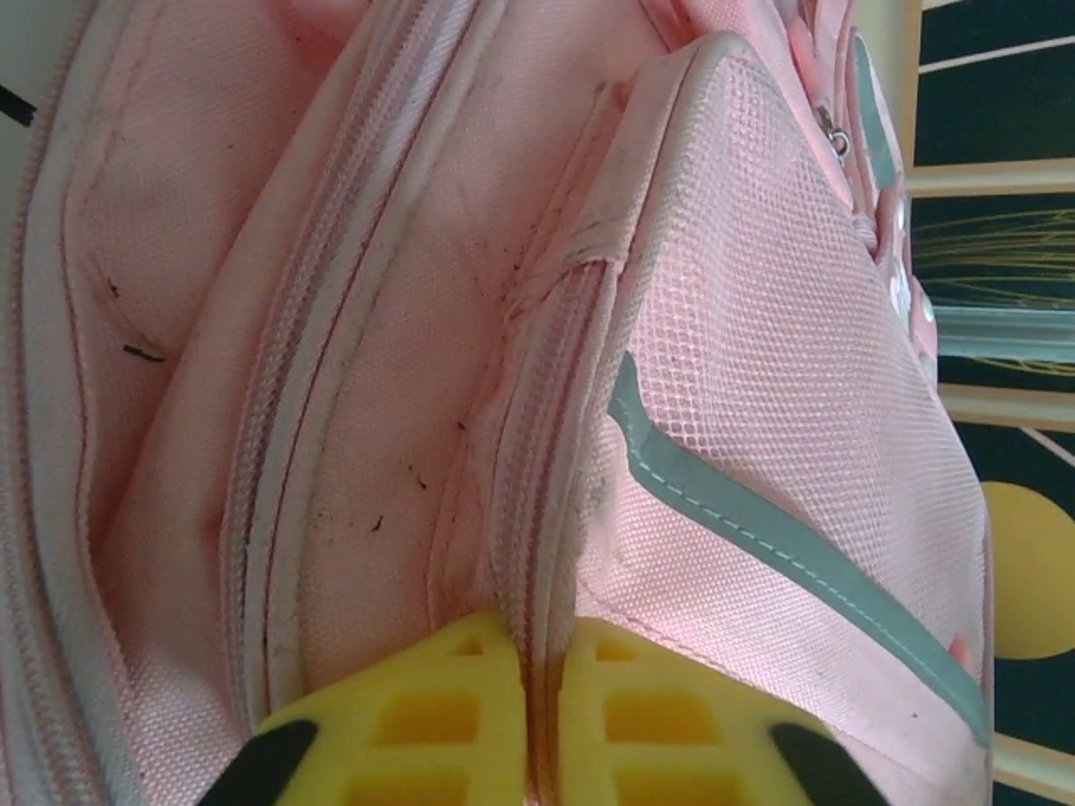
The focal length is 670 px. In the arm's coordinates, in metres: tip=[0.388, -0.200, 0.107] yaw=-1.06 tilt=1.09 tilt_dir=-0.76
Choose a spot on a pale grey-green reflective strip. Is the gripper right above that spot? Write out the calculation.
Pale grey-green reflective strip: pixel (756, 519)
Going straight down, the gripper lands at: (443, 618)
Gap right in the picture ≈ 0.042 m
Gap up in the picture ≈ 0.009 m
Picture right, in the arm's axes = (cos(yaw), sin(yaw)) = (cos(-1.06), sin(-1.06)) = (0.489, -0.872)
Picture up, in the arm's axes = (-sin(yaw), cos(yaw)) = (0.872, 0.489)
Move = gap right * picture right + gap up * picture up = 0.042 * (0.489, -0.872) + 0.009 * (0.872, 0.489) = (0.028, -0.032) m
Goal = tip + move = (0.388, -0.200) + (0.028, -0.032) = (0.416, -0.232) m
Distance to move = sqrt(0.028^2 + (-0.032)^2) = 0.043 m
Lined up (within 0.02 m)? 0.043 >= 0.02, so no
